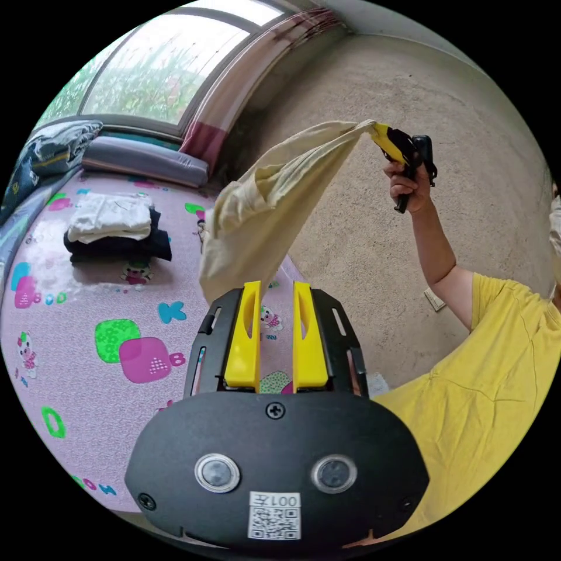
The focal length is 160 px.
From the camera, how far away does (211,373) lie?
0.204ft

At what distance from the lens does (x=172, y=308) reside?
0.505 metres

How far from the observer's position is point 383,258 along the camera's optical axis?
712 millimetres

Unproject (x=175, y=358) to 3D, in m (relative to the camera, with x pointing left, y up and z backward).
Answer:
(0.337, -0.225, -0.409)

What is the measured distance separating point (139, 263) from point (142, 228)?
0.487 feet

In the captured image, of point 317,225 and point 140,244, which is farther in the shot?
point 317,225

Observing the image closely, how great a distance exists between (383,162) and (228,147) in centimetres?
162.6

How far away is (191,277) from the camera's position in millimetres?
634

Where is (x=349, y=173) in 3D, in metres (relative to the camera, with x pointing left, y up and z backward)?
(-0.382, 0.648, -0.778)

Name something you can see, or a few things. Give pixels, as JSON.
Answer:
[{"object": "rough wall", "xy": [467, 146]}]

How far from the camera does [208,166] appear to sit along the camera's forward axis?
1.142 m

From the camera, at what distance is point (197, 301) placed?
1.923 ft

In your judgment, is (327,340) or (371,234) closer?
(327,340)

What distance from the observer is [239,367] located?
6.6cm

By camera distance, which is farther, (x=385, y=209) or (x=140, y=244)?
(x=385, y=209)

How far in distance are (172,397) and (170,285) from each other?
0.407m

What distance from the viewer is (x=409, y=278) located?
63.1 centimetres

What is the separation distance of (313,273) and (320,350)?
0.933 m
